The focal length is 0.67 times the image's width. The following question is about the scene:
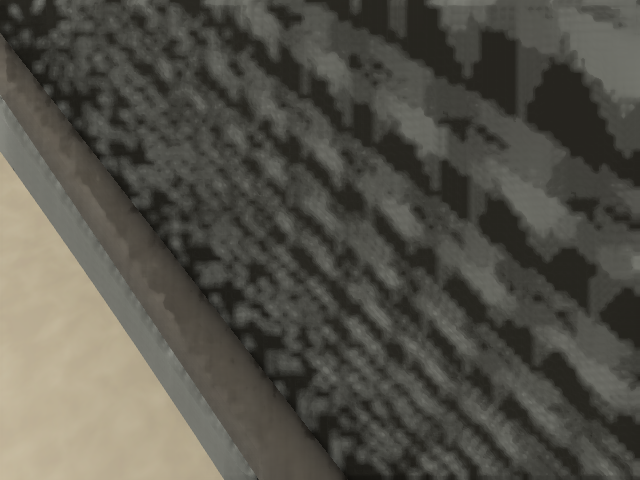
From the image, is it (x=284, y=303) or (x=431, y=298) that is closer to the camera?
(x=431, y=298)

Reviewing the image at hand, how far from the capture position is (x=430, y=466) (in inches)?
9.89

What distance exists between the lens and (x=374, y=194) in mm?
147

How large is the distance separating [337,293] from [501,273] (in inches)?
4.44

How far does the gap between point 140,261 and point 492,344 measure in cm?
64.7

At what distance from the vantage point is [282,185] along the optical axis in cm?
20.4

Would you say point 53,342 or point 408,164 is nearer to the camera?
point 408,164

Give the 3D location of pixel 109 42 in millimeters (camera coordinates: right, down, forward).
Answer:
(-151, -142, 313)

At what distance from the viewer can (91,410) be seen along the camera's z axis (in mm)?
555

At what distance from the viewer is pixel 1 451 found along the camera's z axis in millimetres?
526

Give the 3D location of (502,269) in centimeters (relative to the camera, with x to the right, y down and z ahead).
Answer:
(4.9, 0.8, 11.7)

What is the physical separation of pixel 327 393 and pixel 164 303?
14.72 inches

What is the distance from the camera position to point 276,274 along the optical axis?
0.291 metres

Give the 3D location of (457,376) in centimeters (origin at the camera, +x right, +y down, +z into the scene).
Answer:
(5.3, 5.3, 16.9)

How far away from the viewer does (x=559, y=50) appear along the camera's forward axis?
7.7cm

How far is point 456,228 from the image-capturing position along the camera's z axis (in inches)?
4.85

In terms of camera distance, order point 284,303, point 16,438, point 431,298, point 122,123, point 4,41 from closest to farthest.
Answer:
1. point 431,298
2. point 284,303
3. point 122,123
4. point 16,438
5. point 4,41

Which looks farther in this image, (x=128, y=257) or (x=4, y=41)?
(x=4, y=41)

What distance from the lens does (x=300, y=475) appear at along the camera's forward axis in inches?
20.17

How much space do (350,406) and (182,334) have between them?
1.202 feet

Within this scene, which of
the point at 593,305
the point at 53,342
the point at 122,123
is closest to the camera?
the point at 593,305

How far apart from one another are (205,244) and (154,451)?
281mm

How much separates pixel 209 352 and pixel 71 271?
0.881 ft
